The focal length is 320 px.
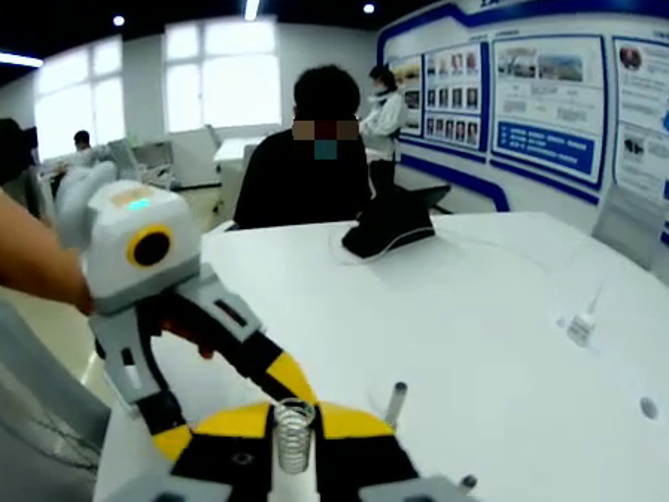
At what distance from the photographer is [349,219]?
1026 millimetres

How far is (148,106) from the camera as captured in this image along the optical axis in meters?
3.673

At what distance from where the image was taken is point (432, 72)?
3078 millimetres

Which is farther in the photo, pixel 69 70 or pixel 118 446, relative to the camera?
pixel 69 70

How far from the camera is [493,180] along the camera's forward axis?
258.2 cm

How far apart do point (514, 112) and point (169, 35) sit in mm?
4516

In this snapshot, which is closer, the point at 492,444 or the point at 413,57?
the point at 492,444

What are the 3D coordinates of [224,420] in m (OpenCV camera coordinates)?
(-0.032, 0.052, 0.081)

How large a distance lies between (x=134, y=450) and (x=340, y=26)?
5289 mm

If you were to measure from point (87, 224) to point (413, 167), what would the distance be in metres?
4.094

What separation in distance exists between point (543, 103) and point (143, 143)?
4857 mm

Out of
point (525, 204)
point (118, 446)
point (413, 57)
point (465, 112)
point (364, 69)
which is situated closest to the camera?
point (118, 446)

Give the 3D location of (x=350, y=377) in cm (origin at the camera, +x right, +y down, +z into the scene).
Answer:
(1.9, 13.0, 30.5)

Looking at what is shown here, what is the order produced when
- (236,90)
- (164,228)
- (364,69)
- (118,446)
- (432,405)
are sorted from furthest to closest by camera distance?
1. (364,69)
2. (236,90)
3. (432,405)
4. (118,446)
5. (164,228)

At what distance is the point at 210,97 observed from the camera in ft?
12.886

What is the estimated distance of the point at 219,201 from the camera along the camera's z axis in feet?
12.603

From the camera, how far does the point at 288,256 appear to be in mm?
561

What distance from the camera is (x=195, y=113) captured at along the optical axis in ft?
13.005

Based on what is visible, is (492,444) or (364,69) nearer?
(492,444)

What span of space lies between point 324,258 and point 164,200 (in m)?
0.423

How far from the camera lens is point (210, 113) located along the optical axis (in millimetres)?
4029

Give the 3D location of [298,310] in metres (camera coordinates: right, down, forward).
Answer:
(-0.047, 0.080, 0.412)

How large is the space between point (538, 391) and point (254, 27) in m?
5.014
